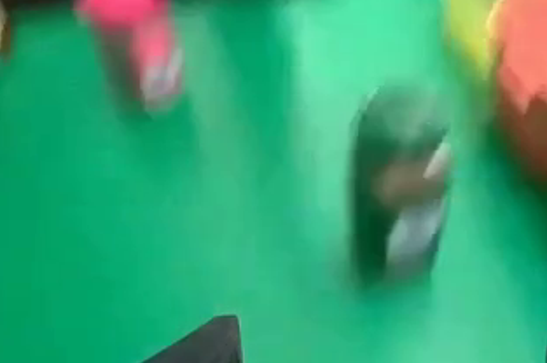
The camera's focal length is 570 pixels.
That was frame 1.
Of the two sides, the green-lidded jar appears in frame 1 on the right.
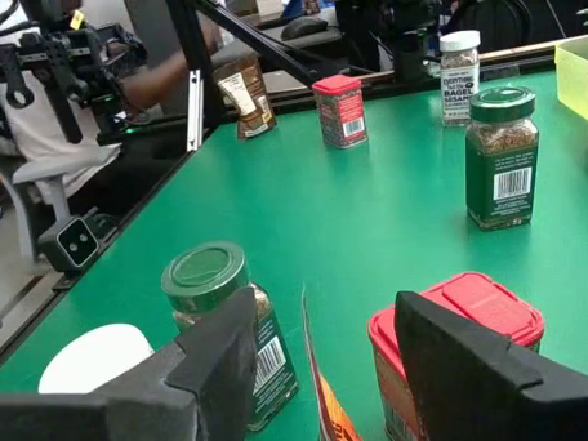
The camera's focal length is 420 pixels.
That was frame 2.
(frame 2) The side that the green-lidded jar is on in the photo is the right.
